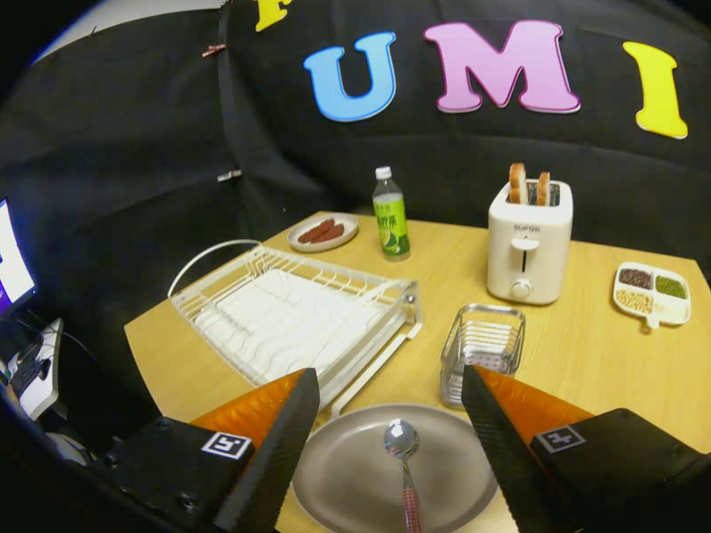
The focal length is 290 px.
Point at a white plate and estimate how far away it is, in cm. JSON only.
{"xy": [346, 220], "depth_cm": 79.6}
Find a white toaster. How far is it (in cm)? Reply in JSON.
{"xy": [529, 229], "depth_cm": 35.5}
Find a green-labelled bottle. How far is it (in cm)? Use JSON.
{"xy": [386, 195], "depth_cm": 52.8}
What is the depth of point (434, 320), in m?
0.424
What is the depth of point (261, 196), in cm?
100.7
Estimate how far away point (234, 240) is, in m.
1.020
